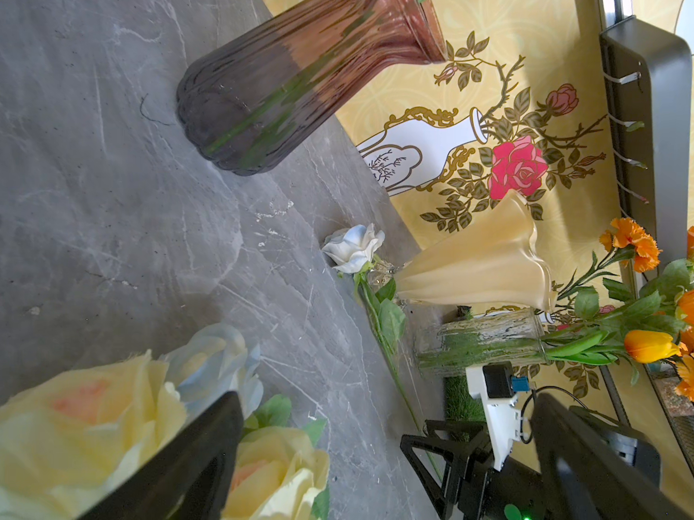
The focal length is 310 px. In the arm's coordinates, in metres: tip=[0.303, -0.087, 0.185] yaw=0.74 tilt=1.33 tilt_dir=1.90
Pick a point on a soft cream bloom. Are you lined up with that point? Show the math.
Soft cream bloom: pixel (57, 420)
Going straight down, the gripper lands at: (108, 438)
Offset right in the image ~ -0.046 m
Offset up in the image ~ 0.000 m
Image right, in the arm's axes = (cos(yaw), sin(yaw)) = (cos(0.74), sin(0.74)) = (0.738, 0.674)
Image up, in the arm's axes = (-sin(yaw), cos(yaw)) = (-0.674, 0.738)
Move = offset right * image right + offset up * image up = -0.046 * (0.738, 0.674) + 0.000 * (-0.674, 0.738) = (-0.034, -0.031) m
Goal = tip + move = (0.303, -0.087) + (-0.034, -0.031) = (0.269, -0.118) m
Distance to move = sqrt((-0.034)**2 + (-0.031)**2) = 0.046 m
Lined up (within 0.02 m)? 0.046 >= 0.02, so no
